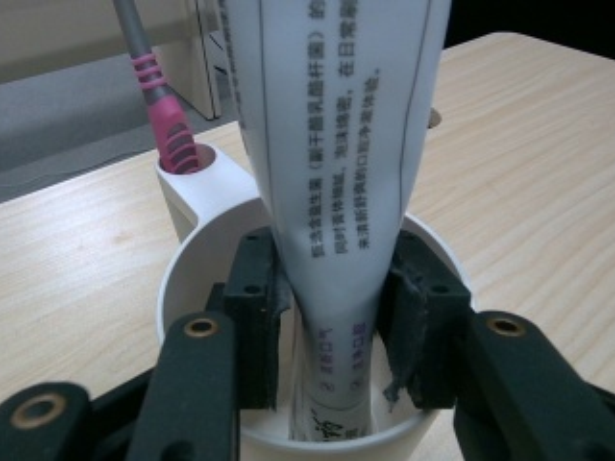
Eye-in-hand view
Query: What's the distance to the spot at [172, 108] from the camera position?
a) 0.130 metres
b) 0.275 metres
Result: a
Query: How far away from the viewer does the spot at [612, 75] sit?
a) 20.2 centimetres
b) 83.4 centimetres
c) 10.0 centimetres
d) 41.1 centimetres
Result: d
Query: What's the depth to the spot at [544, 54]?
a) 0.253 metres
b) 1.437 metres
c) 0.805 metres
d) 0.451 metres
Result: d
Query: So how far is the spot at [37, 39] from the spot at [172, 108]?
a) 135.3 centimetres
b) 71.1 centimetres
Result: a
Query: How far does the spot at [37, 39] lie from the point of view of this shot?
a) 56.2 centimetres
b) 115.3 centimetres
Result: b
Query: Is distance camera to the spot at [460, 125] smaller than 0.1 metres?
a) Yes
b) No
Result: b
